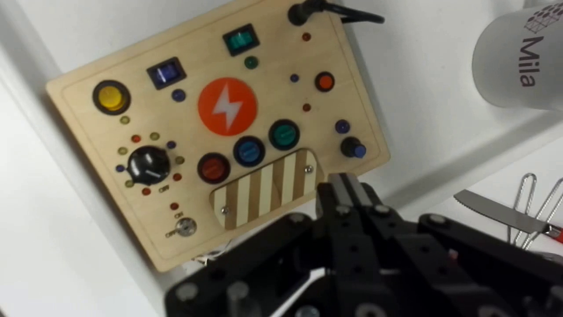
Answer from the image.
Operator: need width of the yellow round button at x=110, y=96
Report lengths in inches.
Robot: Roughly 0.6 inches.
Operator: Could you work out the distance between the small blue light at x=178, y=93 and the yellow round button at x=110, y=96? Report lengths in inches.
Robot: Somewhere around 1.7 inches.
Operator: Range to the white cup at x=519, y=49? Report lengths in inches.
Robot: It's roughly 8.9 inches from the lens.
